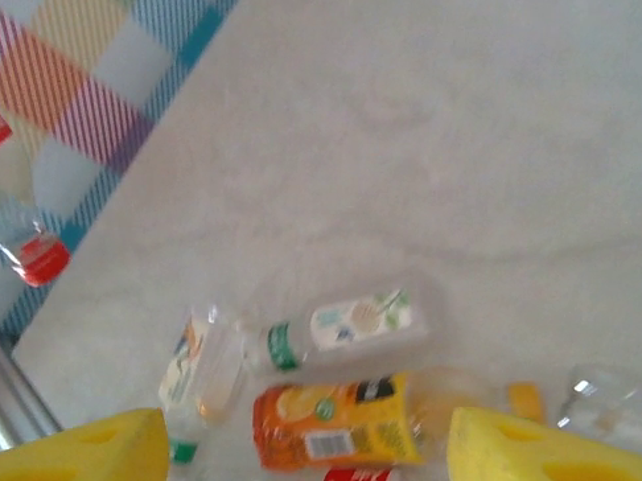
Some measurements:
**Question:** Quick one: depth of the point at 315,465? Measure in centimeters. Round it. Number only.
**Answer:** 37

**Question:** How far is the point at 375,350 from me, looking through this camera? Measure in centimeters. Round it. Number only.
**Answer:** 38

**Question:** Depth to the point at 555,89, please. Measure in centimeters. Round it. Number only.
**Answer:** 43

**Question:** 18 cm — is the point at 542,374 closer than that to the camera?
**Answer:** no

